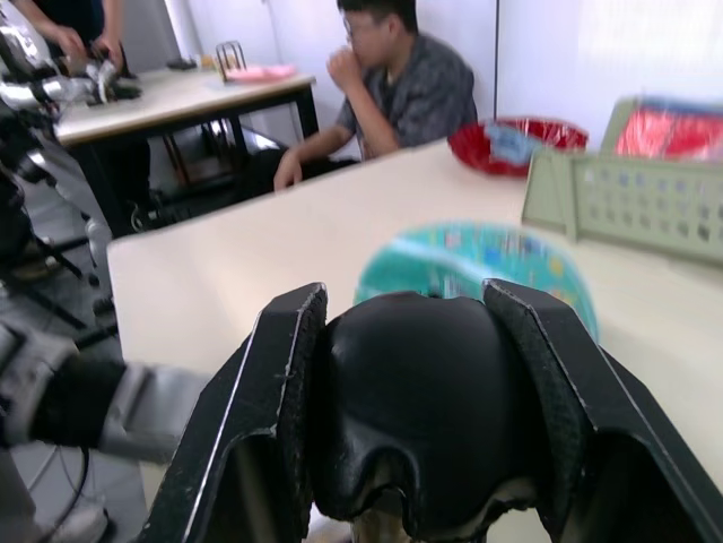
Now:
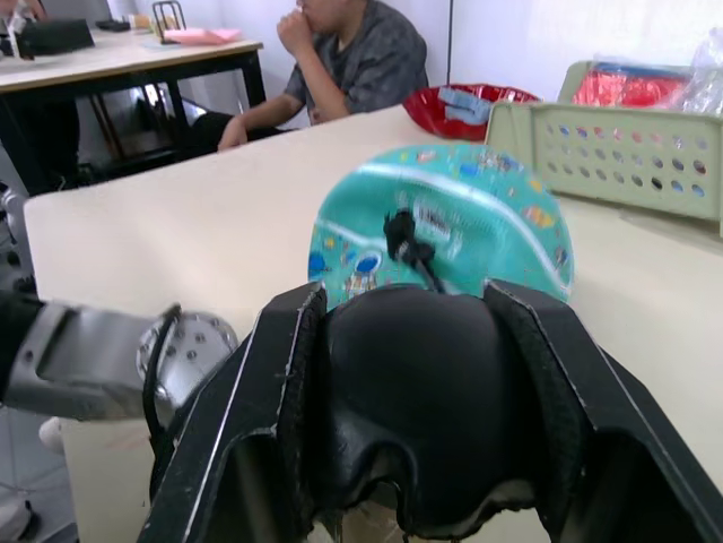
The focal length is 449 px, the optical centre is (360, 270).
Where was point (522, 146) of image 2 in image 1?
[563, 193]
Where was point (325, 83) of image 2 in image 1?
[374, 116]
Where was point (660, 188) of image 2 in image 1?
[706, 237]
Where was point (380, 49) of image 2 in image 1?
[427, 81]
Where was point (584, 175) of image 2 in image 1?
[627, 224]
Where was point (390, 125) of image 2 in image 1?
[436, 162]
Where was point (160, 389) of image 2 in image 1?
hidden
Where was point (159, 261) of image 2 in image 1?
[221, 308]
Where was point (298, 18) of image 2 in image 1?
[348, 57]
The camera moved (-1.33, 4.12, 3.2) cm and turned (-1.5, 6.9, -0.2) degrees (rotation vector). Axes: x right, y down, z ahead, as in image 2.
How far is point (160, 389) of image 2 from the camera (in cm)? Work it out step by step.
In image 1: hidden, so can't triangulate
Depth ≈ 24.4 cm
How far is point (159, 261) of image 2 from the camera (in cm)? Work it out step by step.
In image 1: (221, 308)
Lens distortion: small
Without the rotation = (221, 308) rotated by (1.5, -6.9, 0.2) degrees = (159, 297)
Parallax in y = 297 - 261 = 36 px
Pixels from centre = 297 - 270 = 27 px
Depth = (focal length · move down - pixels from centre · move ahead) / parallax = (449 · 4.12 - 27 · 3.2) / 36 = (1849.88 - 86.4) / 36 = 1763.48 / 36 = 49.0 cm
